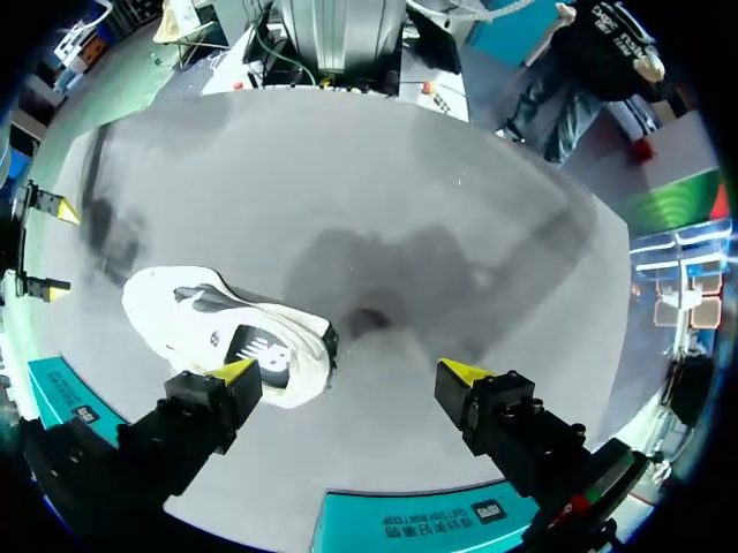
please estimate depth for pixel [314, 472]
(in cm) 26.2
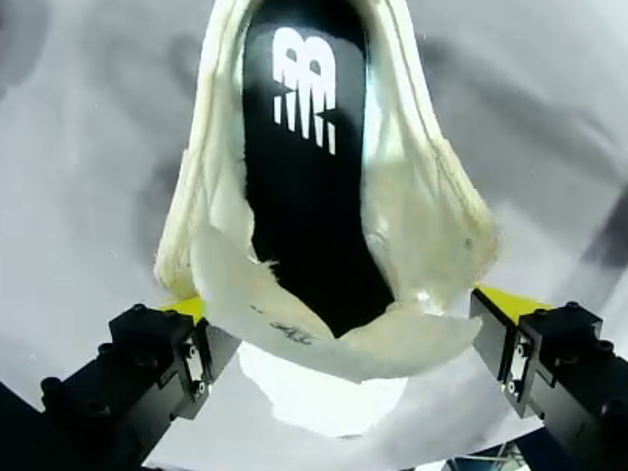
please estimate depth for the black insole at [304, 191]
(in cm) 15.7
